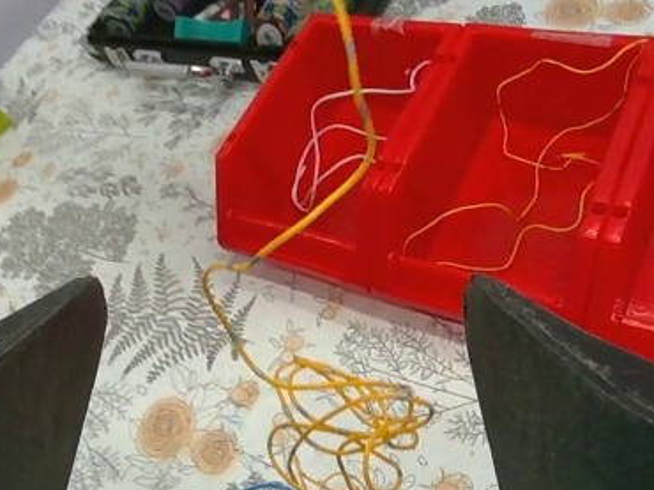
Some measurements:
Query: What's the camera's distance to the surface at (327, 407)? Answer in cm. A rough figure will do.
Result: Looks like 42 cm.
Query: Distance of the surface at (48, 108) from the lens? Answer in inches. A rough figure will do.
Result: It's 27 in away.
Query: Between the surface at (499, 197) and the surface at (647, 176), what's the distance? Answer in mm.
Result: It's about 116 mm.
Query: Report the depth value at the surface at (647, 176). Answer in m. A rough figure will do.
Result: That's 0.35 m.
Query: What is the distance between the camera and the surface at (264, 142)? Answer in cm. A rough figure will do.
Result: Roughly 48 cm from the viewpoint.
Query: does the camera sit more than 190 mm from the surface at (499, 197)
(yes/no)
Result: yes
